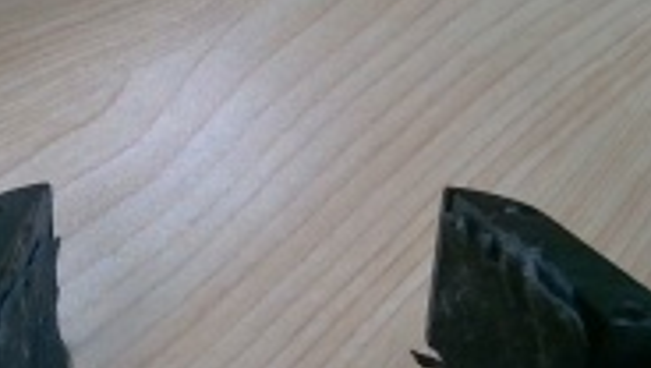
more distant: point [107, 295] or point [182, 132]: point [182, 132]
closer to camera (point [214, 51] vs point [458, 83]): point [214, 51]
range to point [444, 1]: 239 mm
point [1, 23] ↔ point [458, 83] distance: 124 mm
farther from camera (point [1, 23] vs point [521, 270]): point [1, 23]
